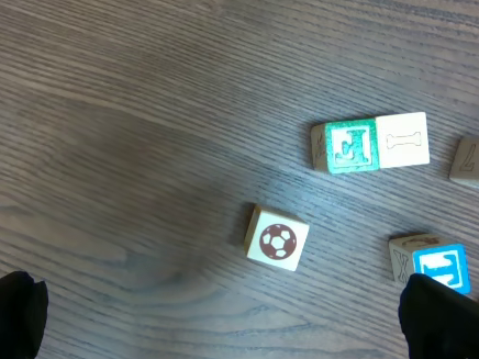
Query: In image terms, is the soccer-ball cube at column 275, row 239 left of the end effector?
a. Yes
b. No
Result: b.
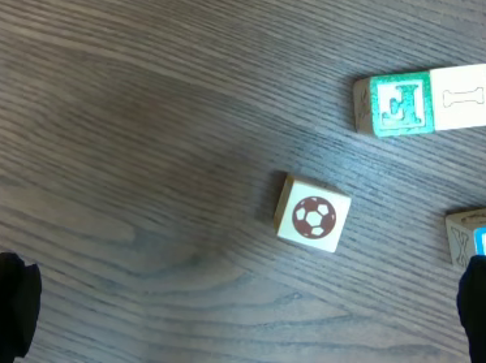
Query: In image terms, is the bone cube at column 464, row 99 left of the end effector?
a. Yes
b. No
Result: b.
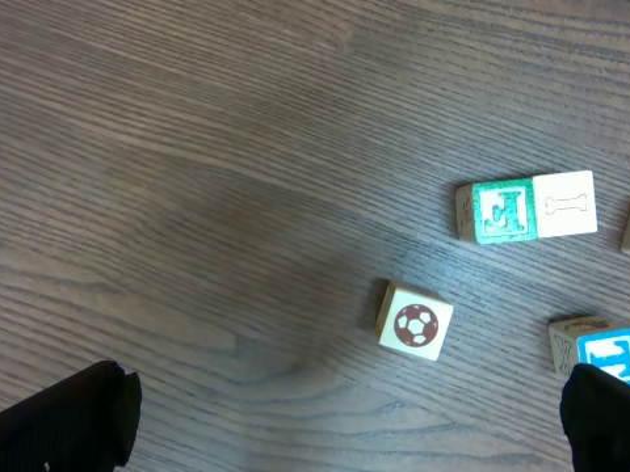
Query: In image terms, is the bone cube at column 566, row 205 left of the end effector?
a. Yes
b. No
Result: b.
